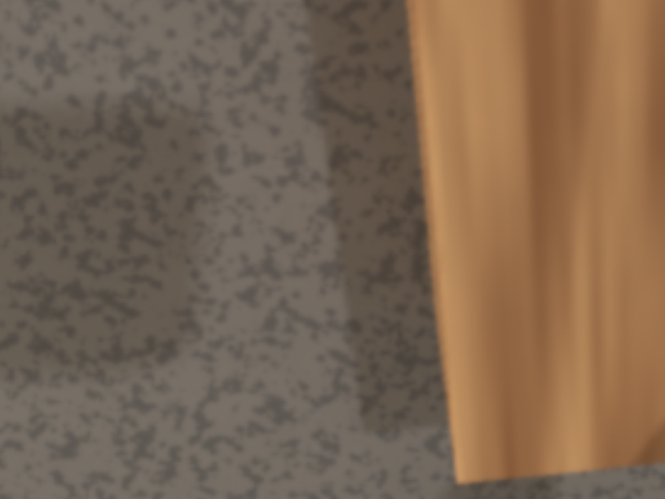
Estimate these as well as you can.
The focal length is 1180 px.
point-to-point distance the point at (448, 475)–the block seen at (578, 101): 108mm
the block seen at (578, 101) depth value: 136mm
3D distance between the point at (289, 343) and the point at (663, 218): 83mm
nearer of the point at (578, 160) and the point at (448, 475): the point at (578, 160)
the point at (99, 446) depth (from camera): 222mm
